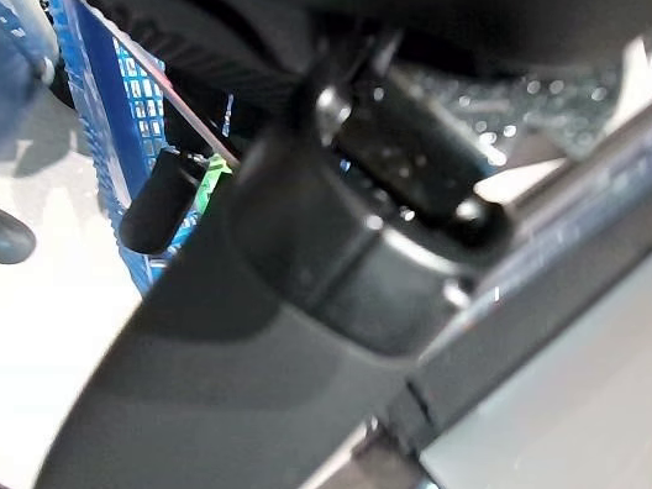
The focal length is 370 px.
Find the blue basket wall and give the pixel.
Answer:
(121, 93)

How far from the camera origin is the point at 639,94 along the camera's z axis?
91.3 cm

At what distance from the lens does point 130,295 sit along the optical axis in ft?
1.872

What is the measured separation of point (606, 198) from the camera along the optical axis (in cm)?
73.2

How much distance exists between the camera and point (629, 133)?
840 mm

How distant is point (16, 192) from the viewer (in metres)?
0.467

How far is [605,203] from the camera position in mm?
729
